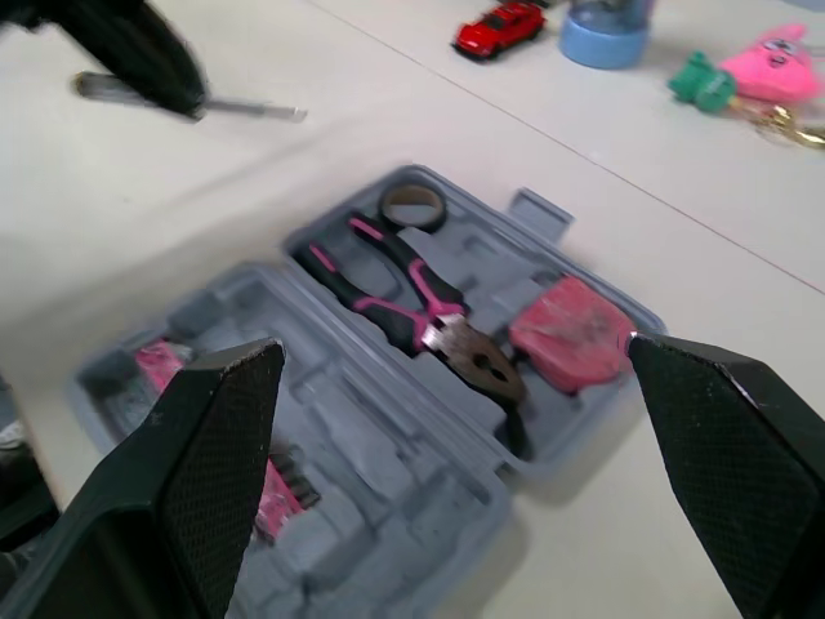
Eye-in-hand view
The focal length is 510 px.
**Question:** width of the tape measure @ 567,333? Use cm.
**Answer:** Around 5.9 cm

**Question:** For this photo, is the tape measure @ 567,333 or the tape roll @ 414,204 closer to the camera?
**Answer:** The tape measure

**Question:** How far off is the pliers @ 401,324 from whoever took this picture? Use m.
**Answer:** Around 0.273 m

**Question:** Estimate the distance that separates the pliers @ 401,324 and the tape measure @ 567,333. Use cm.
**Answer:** Around 8.7 cm

